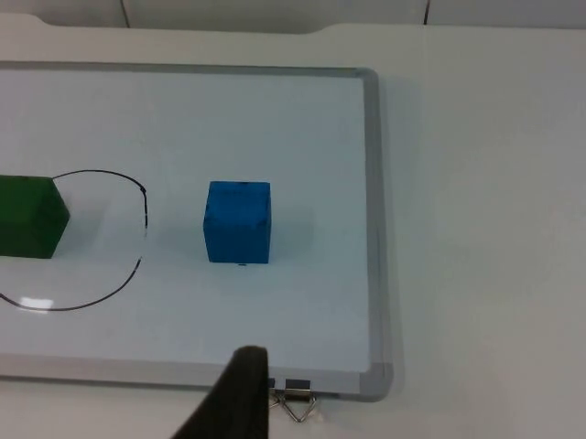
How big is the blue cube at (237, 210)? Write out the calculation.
Actual span ≈ 6.7 cm
Endpoints: (236, 262), (238, 182)
Span in the image = sqrt((238 - 236)^2 + (262 - 182)^2) = 80 px
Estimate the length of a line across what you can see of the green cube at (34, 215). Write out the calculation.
Actual span ≈ 6.8 cm
Endpoints: (34, 176), (34, 257)
Span in the image = 257 - 176 = 81 px
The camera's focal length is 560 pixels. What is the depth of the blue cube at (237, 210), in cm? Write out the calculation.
Distance = focal length * actual span / span in the image = 560 * 6.7 / 80 = 46.9 cm
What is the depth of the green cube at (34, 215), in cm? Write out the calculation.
Distance = focal length * actual span / span in the image = 560 * 6.8 / 81 = 47.0 cm
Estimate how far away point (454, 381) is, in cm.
40.1
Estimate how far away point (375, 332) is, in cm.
42.4
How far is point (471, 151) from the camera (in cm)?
55.4
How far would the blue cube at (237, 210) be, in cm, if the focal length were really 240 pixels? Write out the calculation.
Distance = focal length * actual span / span in the image = 240 * 6.7 / 80 = 20.1 cm
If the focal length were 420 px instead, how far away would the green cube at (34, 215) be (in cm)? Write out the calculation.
Distance = focal length * actual span / span in the image = 420 * 6.8 / 81 = 35.3 cm
